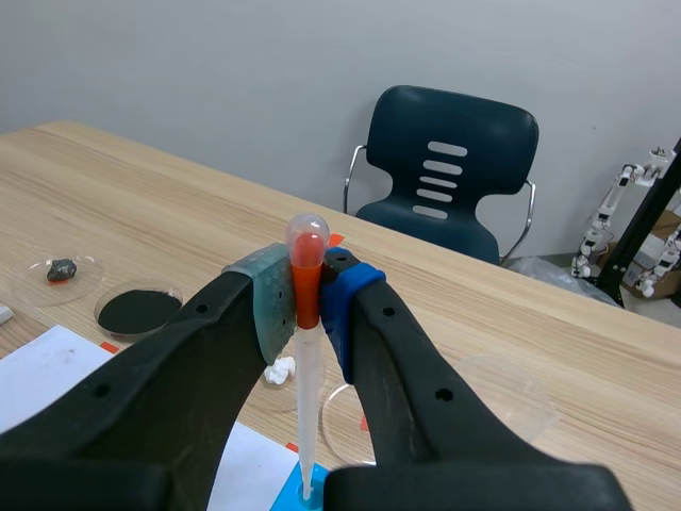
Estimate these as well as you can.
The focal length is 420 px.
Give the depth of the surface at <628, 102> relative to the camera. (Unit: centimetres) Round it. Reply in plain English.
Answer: The surface at <628, 102> has a depth from the camera of 133 cm.
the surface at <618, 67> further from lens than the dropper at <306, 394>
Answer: yes
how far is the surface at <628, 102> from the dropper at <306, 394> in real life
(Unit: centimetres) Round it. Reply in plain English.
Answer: The estimated distance from the surface at <628, 102> to the dropper at <306, 394> is 160 cm.
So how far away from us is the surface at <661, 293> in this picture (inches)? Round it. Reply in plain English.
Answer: The surface at <661, 293> is at a depth of 70 in.
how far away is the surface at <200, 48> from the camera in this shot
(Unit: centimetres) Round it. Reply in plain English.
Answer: Looking through the camera, the surface at <200, 48> is about 105 cm away.
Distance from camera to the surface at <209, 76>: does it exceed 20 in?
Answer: yes
